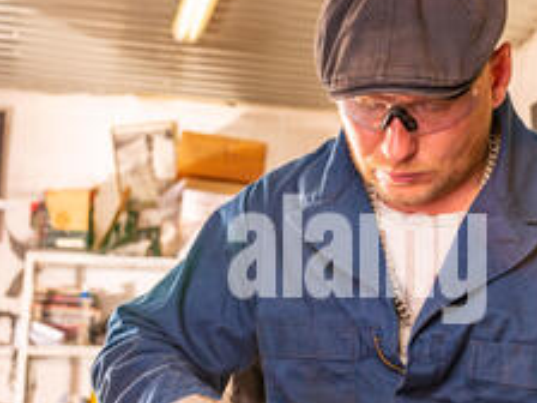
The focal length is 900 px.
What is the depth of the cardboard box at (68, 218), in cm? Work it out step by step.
Edges: (68, 188), (68, 248)
Actual span ≈ 31.7 cm
Span in the image = 248 - 188 = 60 px
Depth = focal length × actual span / span in the image = 900 × 31.7 / 60 = 475.5 cm
